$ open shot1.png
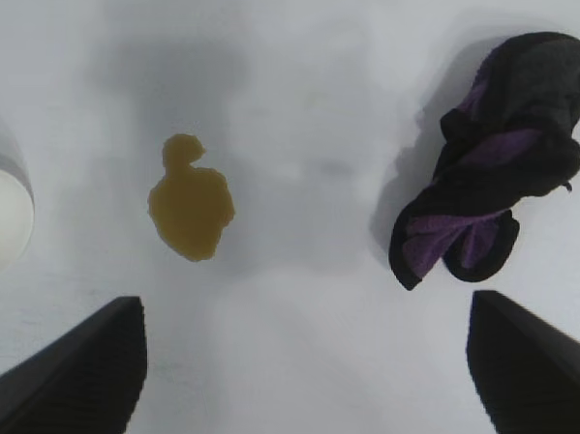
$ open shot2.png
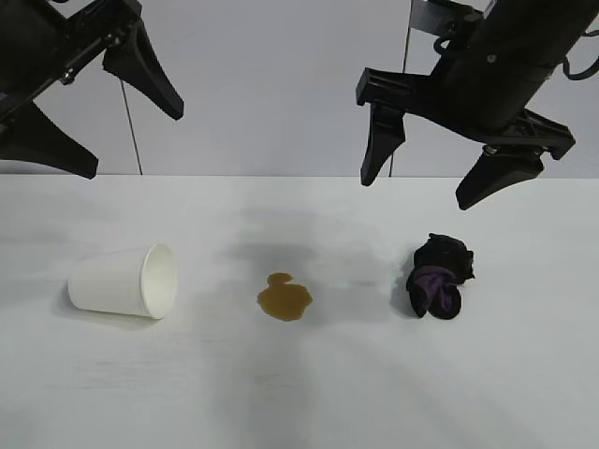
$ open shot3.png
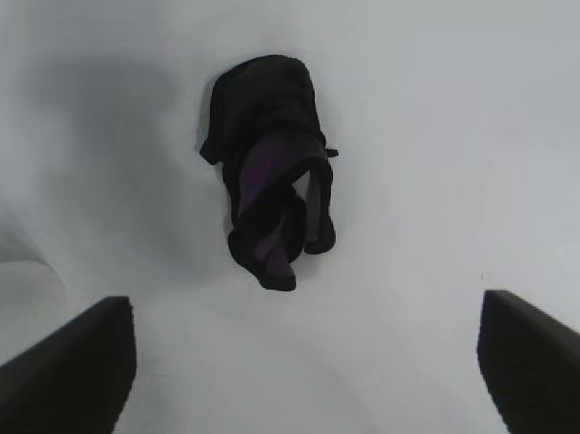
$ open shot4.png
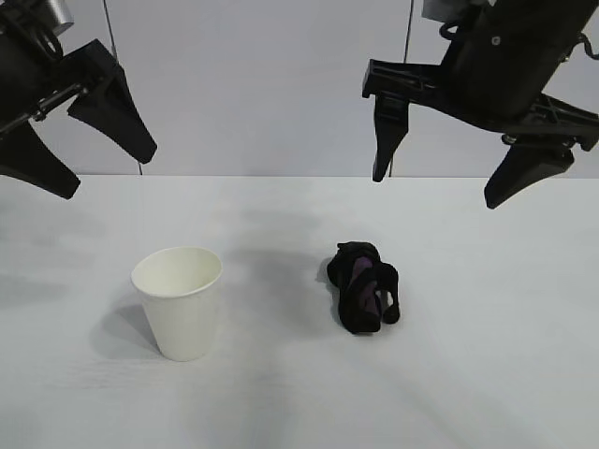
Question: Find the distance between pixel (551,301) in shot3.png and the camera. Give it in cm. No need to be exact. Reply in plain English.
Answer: About 27 centimeters.

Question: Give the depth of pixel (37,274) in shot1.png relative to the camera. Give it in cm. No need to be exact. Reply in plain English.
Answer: Somewhere near 35 centimeters.

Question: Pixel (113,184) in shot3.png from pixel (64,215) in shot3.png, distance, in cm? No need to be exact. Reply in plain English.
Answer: Estimated: 4 centimeters.

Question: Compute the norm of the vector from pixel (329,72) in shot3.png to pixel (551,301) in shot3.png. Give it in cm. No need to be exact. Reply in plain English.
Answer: ~18 centimeters

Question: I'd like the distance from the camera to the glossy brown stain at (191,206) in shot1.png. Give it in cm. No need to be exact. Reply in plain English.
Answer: Close to 32 centimeters.

